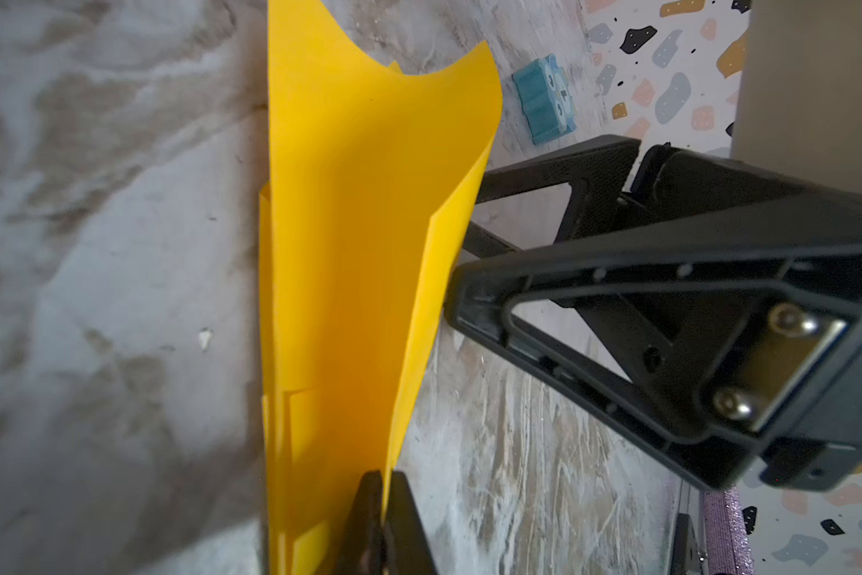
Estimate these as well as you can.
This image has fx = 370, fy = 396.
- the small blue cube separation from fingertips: 257 mm
